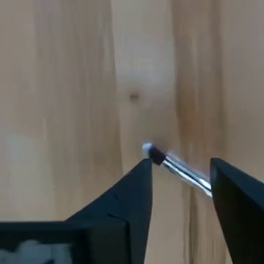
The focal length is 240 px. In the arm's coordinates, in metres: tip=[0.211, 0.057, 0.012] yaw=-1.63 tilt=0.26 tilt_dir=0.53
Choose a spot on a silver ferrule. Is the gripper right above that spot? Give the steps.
Silver ferrule: at (182, 170)
Spot straight below the gripper: (186, 169)
Gap right in the image ≈ -0.002 m
Gap up in the image ≈ -0.001 m
Image right, in the arm's axes = (cos(yaw), sin(yaw)) = (cos(-1.63), sin(-1.63)) = (-0.059, -0.998)
Image up, in the arm's axes = (-sin(yaw), cos(yaw)) = (0.998, -0.059)
Move = gap right × image right + gap up × image up = -0.002 × (-0.059, -0.998) + (-0.001) × (0.998, -0.059) = (-0.001, 0.002) m
Goal = tip + move = (0.211, 0.057) + (-0.001, 0.002) = (0.210, 0.059) m
Distance to move = √((-0.001)² + 0.002²) = 0.002 m
Lined up (within 0.02 m)? 0.002 < 0.02, so yes
